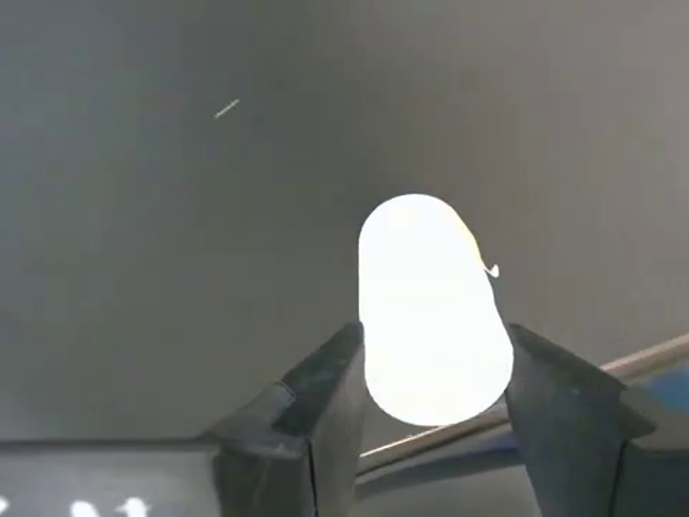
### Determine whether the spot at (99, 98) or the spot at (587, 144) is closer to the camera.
The spot at (99, 98)

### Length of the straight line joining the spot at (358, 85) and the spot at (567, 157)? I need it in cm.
Around 7.5 centimetres

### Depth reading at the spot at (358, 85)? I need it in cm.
Around 13.2 centimetres

